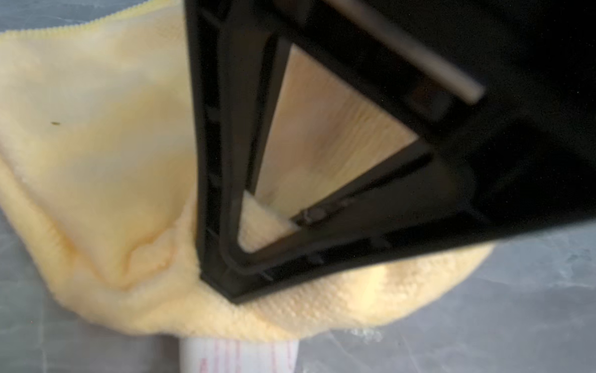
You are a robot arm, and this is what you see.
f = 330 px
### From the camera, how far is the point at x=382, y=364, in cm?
roughly 11.8 centimetres

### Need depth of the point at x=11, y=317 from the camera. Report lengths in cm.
roughly 8.6 centimetres

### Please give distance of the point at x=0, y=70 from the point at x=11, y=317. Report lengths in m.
roughly 0.075 metres

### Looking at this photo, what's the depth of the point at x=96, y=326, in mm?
roughly 93 millimetres

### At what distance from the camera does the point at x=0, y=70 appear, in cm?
roughly 9.7 centimetres

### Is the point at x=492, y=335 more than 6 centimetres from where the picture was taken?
yep

